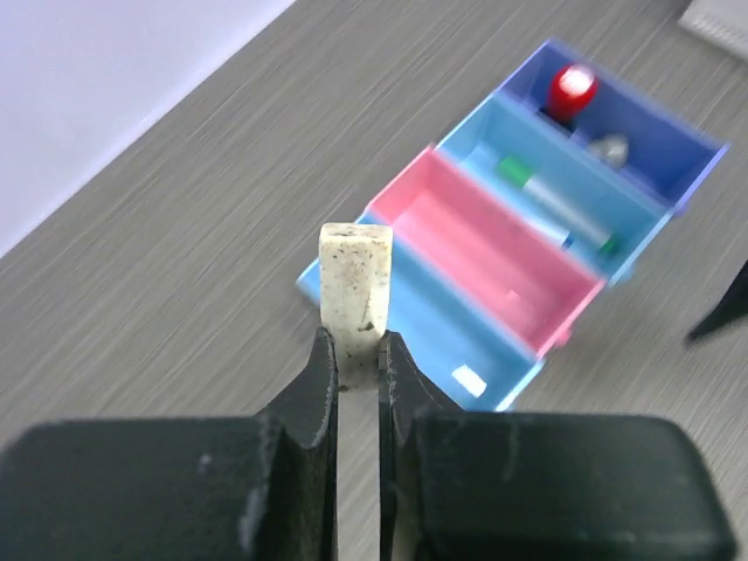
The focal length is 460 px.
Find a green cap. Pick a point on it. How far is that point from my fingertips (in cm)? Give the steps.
Where the fingertips would meet: pixel (364, 339), depth ≈ 14.9 cm
Green cap: pixel (516, 172), depth ≈ 41.4 cm
Ahead = object depth - fingertip depth = 41.4 - 14.9 = 26.5 cm
Right of the fingertips ≈ 13.1 cm
Down from the fingertips ≈ -11.8 cm
Total distance = sqrt(ahead^2 + right^2 + down^2) = sqrt(26.5^2 + 13.1^2 + (-11.8)^2) = 31.8 cm
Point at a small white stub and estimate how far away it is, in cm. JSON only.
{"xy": [354, 250], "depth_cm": 12.7}
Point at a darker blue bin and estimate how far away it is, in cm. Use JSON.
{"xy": [671, 157], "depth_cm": 37.8}
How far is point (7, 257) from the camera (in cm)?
43.0
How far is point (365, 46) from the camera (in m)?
0.483
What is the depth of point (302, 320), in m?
0.399
